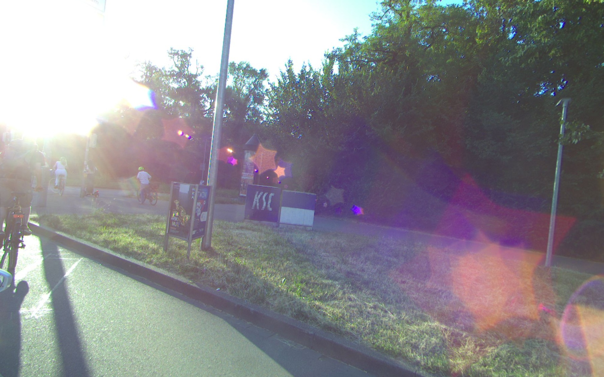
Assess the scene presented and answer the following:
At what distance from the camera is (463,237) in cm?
1440

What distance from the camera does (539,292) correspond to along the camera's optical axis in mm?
5558

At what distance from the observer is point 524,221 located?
503 inches

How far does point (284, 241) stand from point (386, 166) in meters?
11.8

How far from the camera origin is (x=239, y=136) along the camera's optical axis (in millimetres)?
55296

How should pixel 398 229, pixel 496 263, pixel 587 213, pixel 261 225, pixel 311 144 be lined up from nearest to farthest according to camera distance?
pixel 496 263, pixel 261 225, pixel 587 213, pixel 398 229, pixel 311 144

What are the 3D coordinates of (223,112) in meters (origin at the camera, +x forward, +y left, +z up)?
(5.75, 1.47, 1.52)

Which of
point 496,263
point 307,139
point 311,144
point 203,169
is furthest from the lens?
point 203,169

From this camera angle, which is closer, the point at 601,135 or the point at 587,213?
the point at 601,135

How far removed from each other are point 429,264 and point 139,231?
6.41 meters

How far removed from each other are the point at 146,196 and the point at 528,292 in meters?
14.4

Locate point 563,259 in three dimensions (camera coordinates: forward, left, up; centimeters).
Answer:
(1136, -953, -220)

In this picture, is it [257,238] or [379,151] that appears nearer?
[257,238]

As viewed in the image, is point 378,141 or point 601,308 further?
point 378,141

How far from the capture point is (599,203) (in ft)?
37.8

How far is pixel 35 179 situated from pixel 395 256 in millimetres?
6807

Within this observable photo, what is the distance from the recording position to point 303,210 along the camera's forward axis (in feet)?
34.5

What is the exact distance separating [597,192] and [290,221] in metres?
11.5

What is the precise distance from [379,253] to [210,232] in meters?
3.90

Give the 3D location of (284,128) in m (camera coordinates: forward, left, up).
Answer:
(20.13, 1.24, 4.28)

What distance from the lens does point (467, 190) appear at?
14062mm

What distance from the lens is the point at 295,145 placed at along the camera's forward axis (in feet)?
63.1

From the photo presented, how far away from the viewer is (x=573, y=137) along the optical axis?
6.00m
